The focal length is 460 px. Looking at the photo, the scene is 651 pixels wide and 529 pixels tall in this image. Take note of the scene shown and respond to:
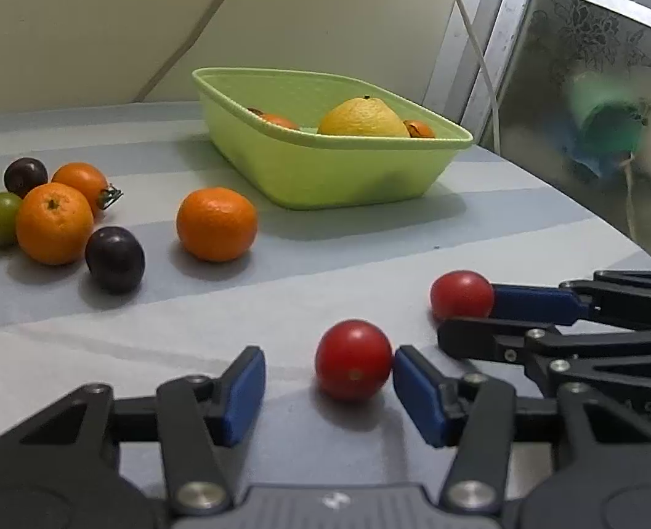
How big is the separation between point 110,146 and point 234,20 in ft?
0.720

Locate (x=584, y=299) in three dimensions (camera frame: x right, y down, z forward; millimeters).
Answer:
(125, 18, 198)

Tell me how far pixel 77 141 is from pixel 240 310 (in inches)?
8.66

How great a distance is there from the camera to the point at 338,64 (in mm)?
540

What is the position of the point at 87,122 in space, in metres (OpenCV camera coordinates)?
(-0.205, -0.120, 0.345)

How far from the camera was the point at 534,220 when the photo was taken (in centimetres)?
35.0

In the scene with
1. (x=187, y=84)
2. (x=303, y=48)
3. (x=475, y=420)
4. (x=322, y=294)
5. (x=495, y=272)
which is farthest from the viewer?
(x=303, y=48)

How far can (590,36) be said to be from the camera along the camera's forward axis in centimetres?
47.3

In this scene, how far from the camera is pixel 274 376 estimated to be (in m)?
0.165

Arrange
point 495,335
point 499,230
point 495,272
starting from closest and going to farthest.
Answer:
point 495,335, point 495,272, point 499,230

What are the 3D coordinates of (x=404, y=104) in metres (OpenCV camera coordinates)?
(0.067, -0.135, 0.371)

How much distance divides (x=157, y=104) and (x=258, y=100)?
123 mm

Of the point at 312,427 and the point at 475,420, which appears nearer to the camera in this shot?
the point at 475,420

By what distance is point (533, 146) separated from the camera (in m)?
0.596

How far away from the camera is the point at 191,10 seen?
396 millimetres

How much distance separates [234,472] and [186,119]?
1.107ft

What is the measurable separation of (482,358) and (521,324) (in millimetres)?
22

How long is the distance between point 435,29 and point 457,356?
0.558 metres

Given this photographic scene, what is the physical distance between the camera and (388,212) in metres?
0.298

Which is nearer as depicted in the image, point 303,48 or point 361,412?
point 361,412

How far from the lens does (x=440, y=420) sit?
10.3 cm

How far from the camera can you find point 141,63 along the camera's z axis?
0.401 meters
